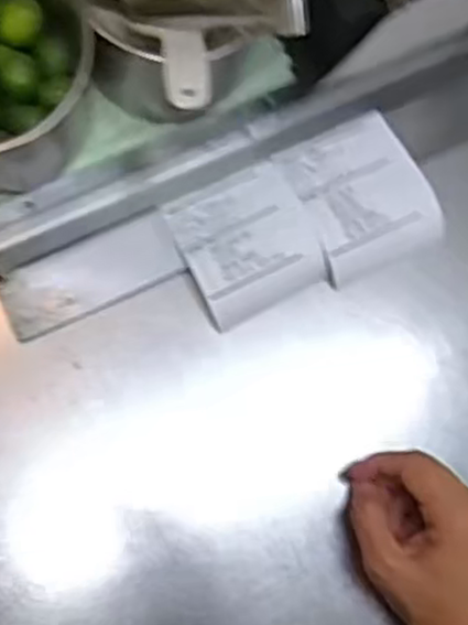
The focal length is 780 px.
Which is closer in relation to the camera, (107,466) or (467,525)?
(467,525)

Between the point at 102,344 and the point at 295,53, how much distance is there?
225 millimetres

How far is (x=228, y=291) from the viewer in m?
0.480

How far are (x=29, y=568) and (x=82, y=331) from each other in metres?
0.149

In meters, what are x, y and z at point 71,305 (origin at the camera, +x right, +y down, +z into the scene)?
(-0.101, -0.004, 0.479)

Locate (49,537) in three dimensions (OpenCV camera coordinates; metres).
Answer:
(-0.113, 0.138, 0.459)

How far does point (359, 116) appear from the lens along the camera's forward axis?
1.718 feet

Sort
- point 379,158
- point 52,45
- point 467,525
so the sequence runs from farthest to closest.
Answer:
point 379,158 > point 52,45 > point 467,525

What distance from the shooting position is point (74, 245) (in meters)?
0.487

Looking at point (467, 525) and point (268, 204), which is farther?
point (268, 204)

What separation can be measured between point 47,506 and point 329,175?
270mm

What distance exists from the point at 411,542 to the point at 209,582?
0.121 meters

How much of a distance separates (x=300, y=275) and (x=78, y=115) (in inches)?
6.59

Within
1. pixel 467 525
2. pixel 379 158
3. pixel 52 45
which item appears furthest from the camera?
pixel 379 158

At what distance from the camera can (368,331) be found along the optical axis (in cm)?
50.3

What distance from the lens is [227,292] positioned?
0.480 m

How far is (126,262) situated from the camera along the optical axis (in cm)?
48.9

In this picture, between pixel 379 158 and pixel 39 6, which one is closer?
pixel 39 6

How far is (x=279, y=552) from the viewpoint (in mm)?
461

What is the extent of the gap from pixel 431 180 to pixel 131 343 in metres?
0.214

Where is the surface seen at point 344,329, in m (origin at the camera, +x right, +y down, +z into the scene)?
(0.068, 0.012, 0.502)

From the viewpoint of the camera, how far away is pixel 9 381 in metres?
0.465

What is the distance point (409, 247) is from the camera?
506 mm
